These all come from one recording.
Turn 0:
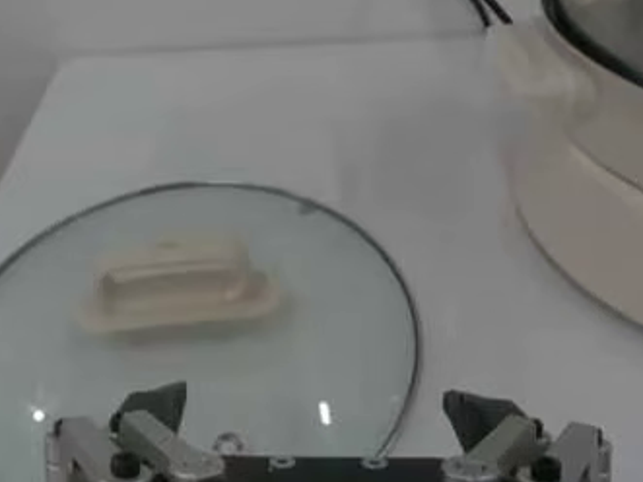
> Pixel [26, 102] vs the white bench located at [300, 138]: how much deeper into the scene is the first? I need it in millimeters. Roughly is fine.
128 millimeters.
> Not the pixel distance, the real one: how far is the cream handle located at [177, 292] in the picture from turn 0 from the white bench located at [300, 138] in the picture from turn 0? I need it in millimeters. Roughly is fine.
229 millimeters.
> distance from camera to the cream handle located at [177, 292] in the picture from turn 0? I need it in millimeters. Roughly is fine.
359 millimeters.
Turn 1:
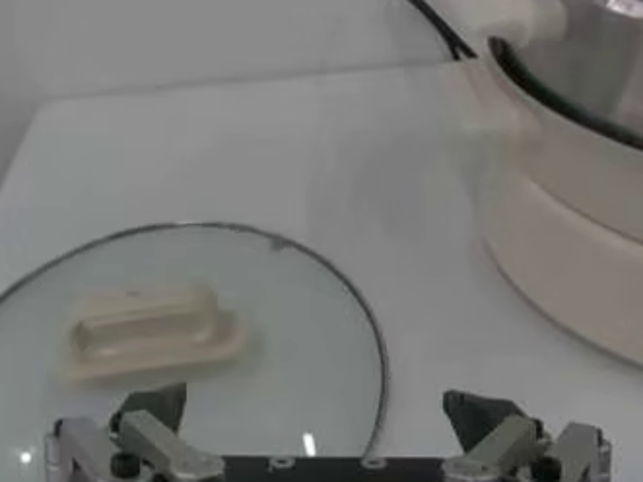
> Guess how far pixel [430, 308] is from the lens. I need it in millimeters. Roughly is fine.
441 millimeters.
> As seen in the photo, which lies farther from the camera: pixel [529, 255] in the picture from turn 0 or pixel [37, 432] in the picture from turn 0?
Pixel [529, 255] in the picture from turn 0.
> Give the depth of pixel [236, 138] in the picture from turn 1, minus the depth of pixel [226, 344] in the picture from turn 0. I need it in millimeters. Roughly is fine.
224 millimeters.
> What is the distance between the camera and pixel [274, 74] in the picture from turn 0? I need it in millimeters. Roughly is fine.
627 millimeters.
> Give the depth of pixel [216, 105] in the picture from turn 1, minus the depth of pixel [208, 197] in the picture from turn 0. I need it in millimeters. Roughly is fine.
175 millimeters.
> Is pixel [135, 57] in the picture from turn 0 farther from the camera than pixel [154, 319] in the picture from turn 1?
Yep.
